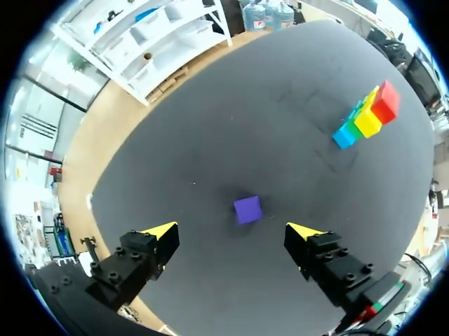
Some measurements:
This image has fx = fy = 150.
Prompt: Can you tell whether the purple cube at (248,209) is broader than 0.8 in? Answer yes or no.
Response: Yes.

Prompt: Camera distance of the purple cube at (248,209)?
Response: ~178 mm.

